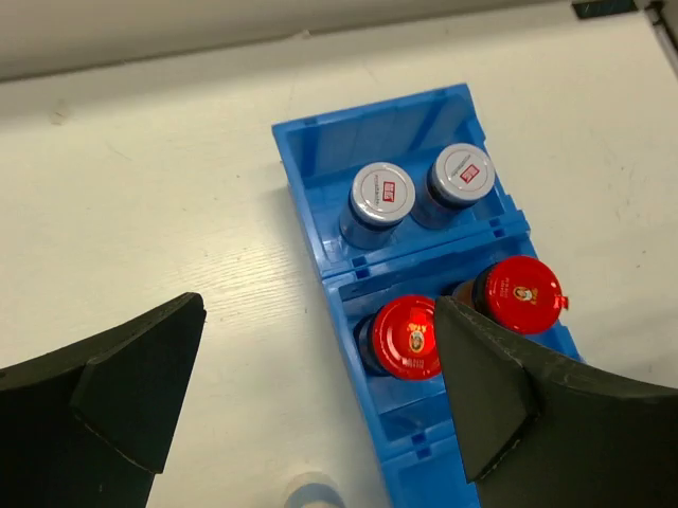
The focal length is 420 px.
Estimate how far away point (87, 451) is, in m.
0.082
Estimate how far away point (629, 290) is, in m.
0.505
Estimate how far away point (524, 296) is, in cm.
33.9
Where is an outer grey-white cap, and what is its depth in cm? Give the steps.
Pixel: (382, 191)
Endpoints: (351, 194), (414, 194)
Size in the image = 414 − 351 = 63 px
Actual size ≈ 6.1 cm
Distance = focal length × actual size / size in the image = 420 × 6.1 / 63 = 40.7 cm
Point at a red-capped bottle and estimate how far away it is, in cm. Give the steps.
Pixel: (396, 338)
Endpoints: (392, 301), (400, 378)
Size in the image = √((400 − 392)² + (378 − 301)²) = 77 px
Actual size ≈ 5.9 cm
Distance = focal length × actual size / size in the image = 420 × 5.9 / 77 = 32.2 cm
